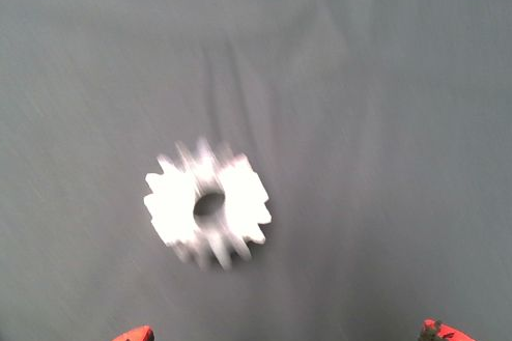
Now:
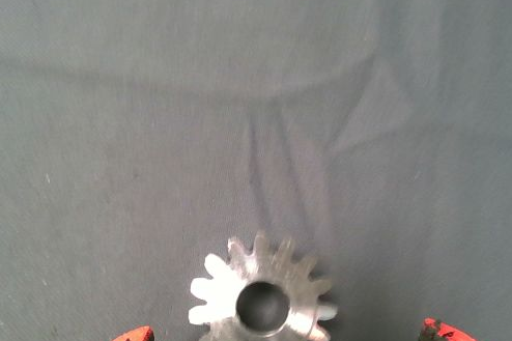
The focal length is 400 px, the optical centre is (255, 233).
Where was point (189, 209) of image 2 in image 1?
[156, 136]
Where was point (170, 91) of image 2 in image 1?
[139, 34]
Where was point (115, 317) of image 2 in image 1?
[98, 222]
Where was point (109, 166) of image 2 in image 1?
[89, 99]
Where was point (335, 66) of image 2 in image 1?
[283, 13]
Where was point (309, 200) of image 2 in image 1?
[257, 129]
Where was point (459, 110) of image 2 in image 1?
[392, 53]
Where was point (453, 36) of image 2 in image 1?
out of view
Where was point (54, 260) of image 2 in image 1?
[47, 177]
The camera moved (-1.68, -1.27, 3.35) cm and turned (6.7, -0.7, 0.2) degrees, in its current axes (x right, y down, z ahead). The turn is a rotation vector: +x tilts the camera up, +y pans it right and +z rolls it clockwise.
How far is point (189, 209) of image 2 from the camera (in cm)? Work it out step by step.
In image 1: (156, 136)
Lens distortion: small
Without the rotation = (156, 136) rotated by (-6.7, 0.7, -0.2) degrees = (163, 185)
Parallax in x = 163 - 189 = -26 px
Pixels from centre = 163 - 255 = -92 px
Depth = (focal length * move right - pixels from centre * move ahead) / parallax = (400 * (-1.68) - (-92) * 3.35) / (-26) = (-672 - (-308.2)) / (-26) = -363.8 / (-26) = 14.0 cm
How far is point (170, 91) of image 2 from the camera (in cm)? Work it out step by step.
In image 1: (139, 34)
Lens distortion: small
Without the rotation = (139, 34) rotated by (-6.7, 0.7, -0.2) degrees = (149, 90)
Parallax in x = 149 - 170 = -21 px
Pixels from centre = 149 - 255 = -106 px
Depth = (focal length * move right - pixels from centre * move ahead) / parallax = (400 * (-1.68) - (-106) * 3.35) / (-21) = (-672 - (-355.1)) / (-21) = -316.9 / (-21) = 15.1 cm
